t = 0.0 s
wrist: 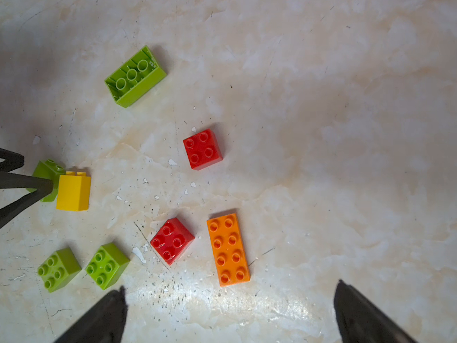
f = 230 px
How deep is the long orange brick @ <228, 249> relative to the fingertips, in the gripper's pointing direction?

Around 11.7 cm forward.

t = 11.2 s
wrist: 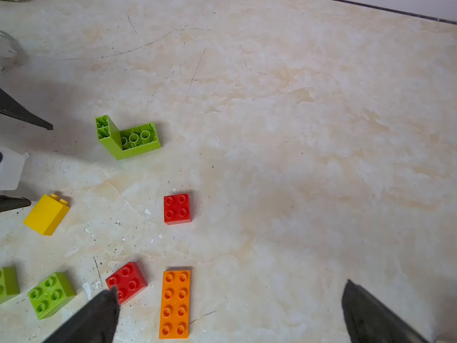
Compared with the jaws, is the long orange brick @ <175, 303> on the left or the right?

I'm going with left.

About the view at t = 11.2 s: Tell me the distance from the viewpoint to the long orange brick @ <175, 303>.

It's about 26.7 cm away.

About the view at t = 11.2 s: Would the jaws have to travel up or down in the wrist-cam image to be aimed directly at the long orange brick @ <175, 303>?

Down, in the image.

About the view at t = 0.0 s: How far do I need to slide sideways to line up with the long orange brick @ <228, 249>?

Estimate: 0.3 cm left.

